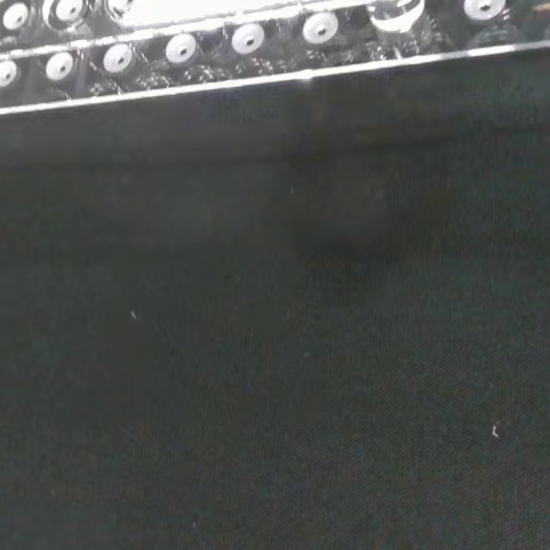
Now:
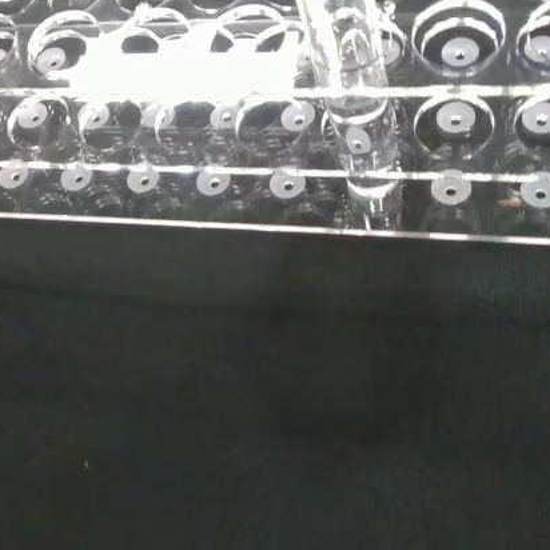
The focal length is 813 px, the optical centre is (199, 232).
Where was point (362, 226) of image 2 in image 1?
[394, 57]
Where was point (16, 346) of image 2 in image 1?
[84, 221]
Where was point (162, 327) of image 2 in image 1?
[213, 184]
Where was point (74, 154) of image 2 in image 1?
[110, 28]
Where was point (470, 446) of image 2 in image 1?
[518, 248]
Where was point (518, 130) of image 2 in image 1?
out of view
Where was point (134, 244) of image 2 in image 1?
[179, 113]
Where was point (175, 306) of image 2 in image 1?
[223, 163]
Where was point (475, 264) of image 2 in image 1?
[514, 75]
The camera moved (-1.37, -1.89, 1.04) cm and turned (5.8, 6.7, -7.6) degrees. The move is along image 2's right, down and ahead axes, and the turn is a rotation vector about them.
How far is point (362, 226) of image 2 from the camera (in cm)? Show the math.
Match in image 1: (394, 57)
Lens distortion: small
Corrected for the turn = (394, 57) rotated by (-5.8, -6.7, 7.6) degrees = (309, 164)
Shift in y = 164 - 226 = -62 px
Pixels from centre = 164 - 232 = -68 px
Depth = (focal length * move down - pixels from centre * move ahead) / shift = (813 * (-1.89) - (-68) * 1.04) / (-62) = (-1536.57 - (-70.72)) / (-62) = -1465.85 / (-62) = 23.6 cm
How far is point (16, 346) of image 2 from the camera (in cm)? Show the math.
Match in image 1: (84, 221)
Lens distortion: small
Corrected for the turn = (84, 221) rotated by (-5.8, -6.7, 7.6) degrees = (-18, 282)
Shift in y = 282 - 346 = -64 px
Pixels from centre = 282 - 232 = 50 px
Depth = (focal length * move down - pixels from centre * move ahead) / shift = (813 * (-1.89) - 50 * 1.04) / (-64) = (-1536.57 - 52) / (-64) = -1588.57 / (-64) = 24.8 cm
